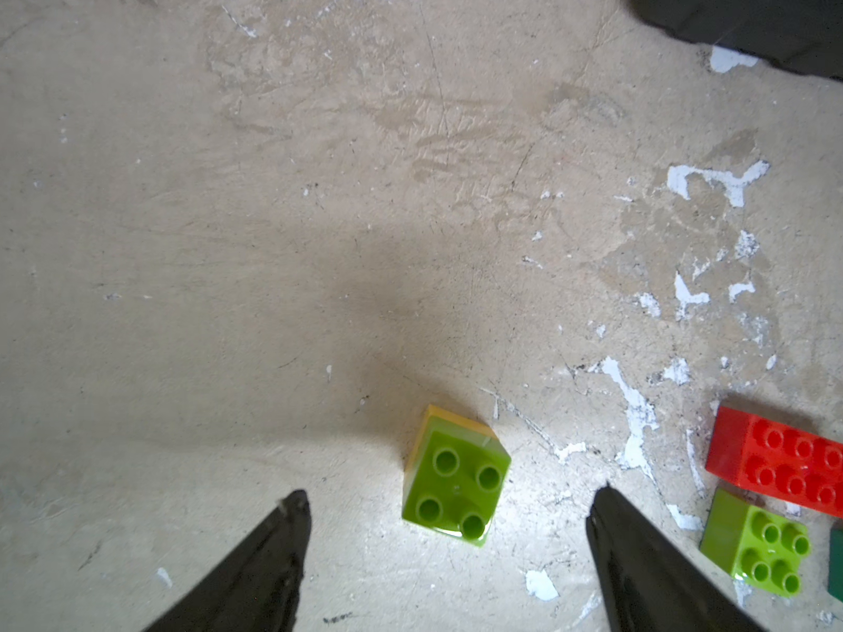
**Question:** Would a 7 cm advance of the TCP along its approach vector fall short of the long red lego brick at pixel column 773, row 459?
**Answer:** no

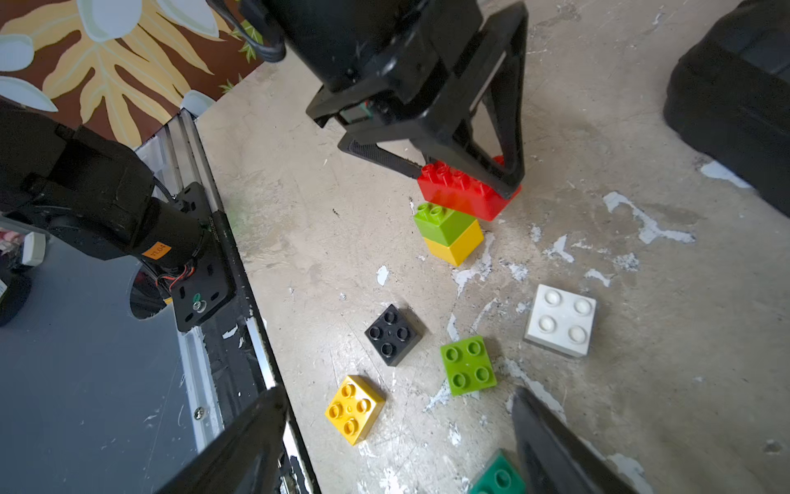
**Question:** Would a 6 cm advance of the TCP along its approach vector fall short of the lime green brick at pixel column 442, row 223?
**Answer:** yes

